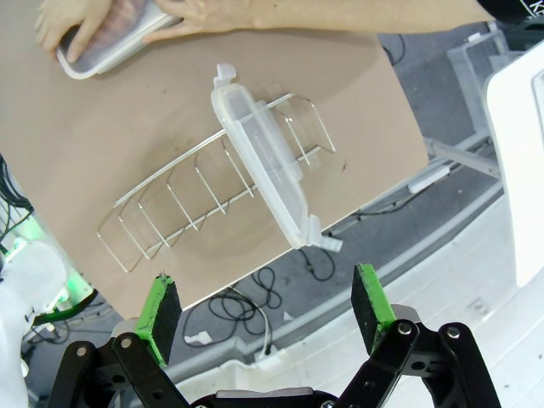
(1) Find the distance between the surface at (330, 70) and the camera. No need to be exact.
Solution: 16 inches
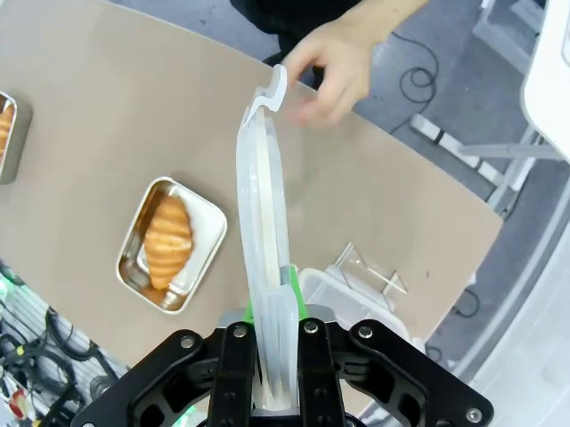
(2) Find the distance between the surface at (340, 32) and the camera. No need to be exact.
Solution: 12 inches
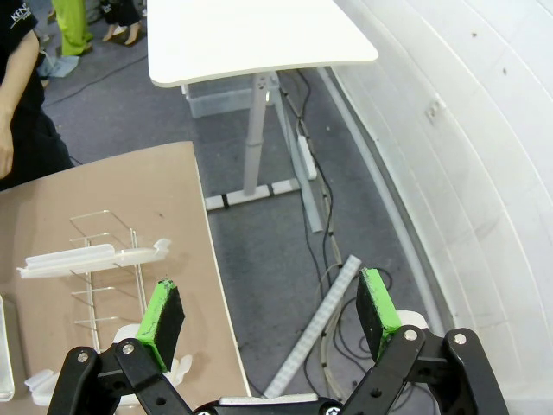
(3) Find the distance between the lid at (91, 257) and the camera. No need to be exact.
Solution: 13 inches
